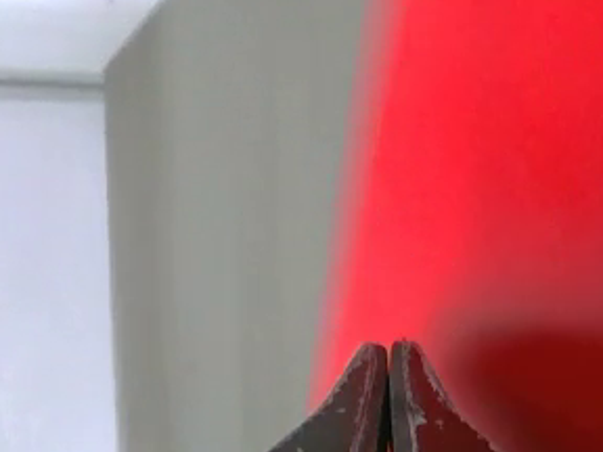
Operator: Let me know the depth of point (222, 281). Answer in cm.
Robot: 54.4 centimeters.
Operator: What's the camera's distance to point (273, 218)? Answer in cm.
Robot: 44.7 centimeters.
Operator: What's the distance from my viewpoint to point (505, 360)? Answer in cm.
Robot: 13.2 centimeters.
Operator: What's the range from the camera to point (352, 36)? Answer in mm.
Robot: 346 millimeters.
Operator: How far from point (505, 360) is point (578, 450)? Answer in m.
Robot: 0.019 meters.
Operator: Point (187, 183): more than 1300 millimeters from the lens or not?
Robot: No.
